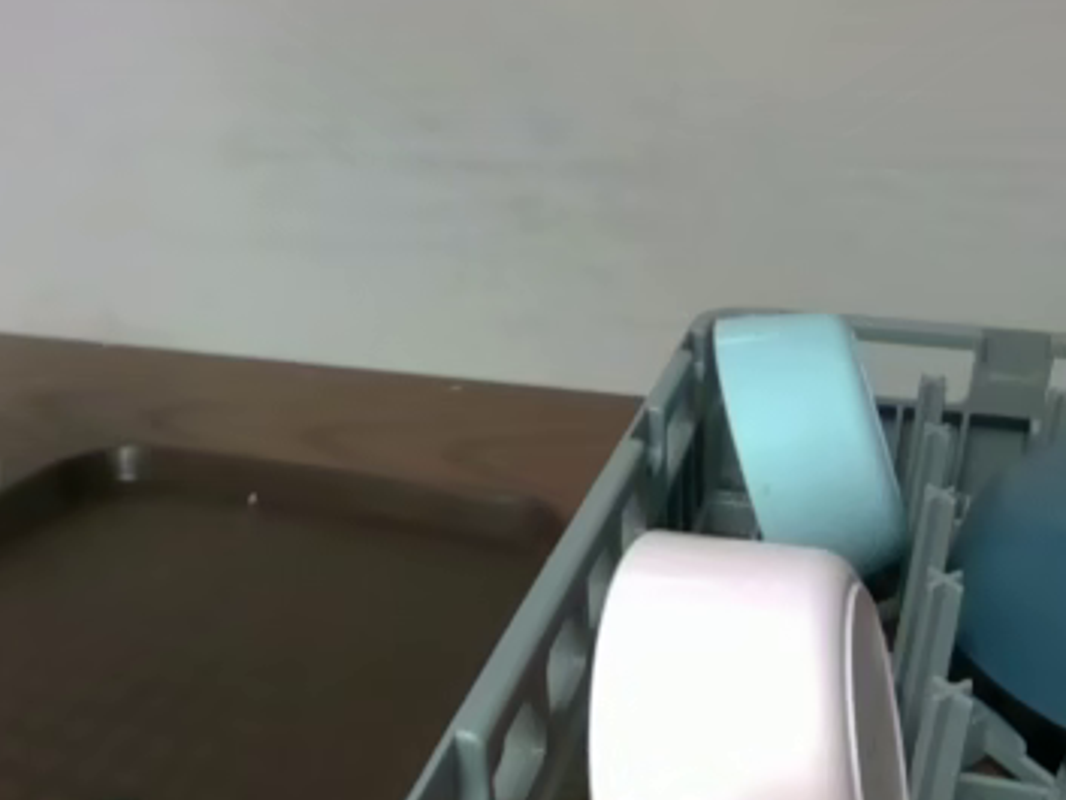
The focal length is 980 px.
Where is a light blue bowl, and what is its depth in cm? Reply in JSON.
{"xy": [804, 424], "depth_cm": 33.4}
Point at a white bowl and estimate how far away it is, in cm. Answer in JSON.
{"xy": [744, 735], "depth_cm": 18.8}
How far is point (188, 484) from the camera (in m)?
0.527
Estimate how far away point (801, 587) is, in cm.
21.2
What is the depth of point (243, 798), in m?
0.329
